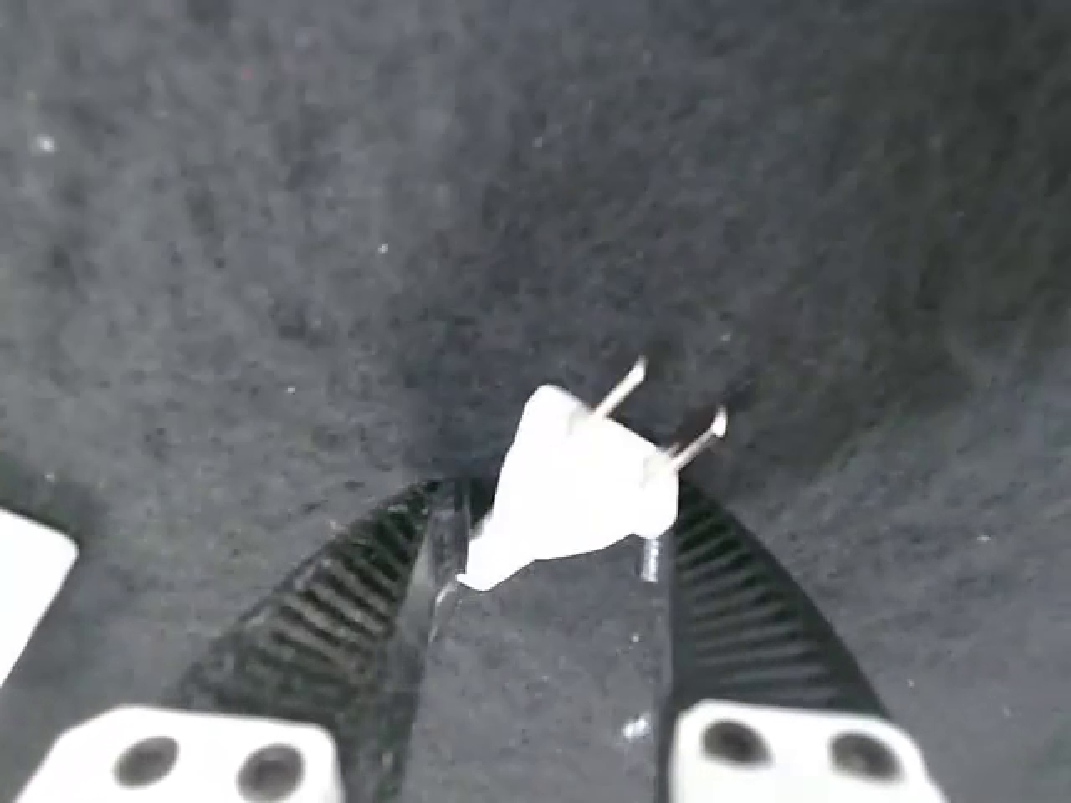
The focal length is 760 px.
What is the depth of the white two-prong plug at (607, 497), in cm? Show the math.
Physical span ≈ 2.6 cm
Edges: (509, 450), (670, 527)
Apparent span = √((670 − 509)² + (527 − 450)²) = 178 px
Depth = focal length × physical span / apparent span = 760 × 2.6 / 178 = 11.1 cm
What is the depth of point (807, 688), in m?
0.084
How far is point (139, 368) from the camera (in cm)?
10.1
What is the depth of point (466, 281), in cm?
9.5
